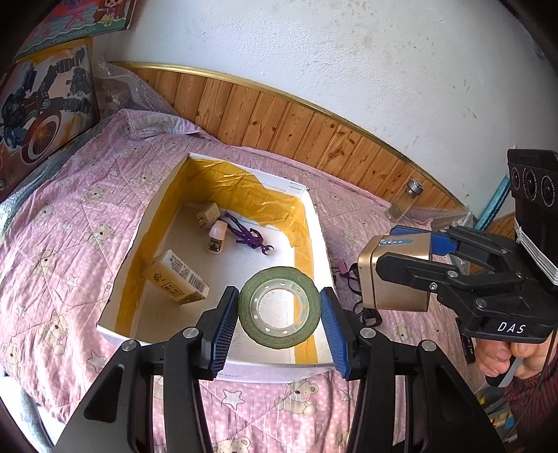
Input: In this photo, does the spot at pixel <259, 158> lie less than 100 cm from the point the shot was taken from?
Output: yes
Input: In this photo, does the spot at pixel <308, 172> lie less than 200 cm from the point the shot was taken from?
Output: yes
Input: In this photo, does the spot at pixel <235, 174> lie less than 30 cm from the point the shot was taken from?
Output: no
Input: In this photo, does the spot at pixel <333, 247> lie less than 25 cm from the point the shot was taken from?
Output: no
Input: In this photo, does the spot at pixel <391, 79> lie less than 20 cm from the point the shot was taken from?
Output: no
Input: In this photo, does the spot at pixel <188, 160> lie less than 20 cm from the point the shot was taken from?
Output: no
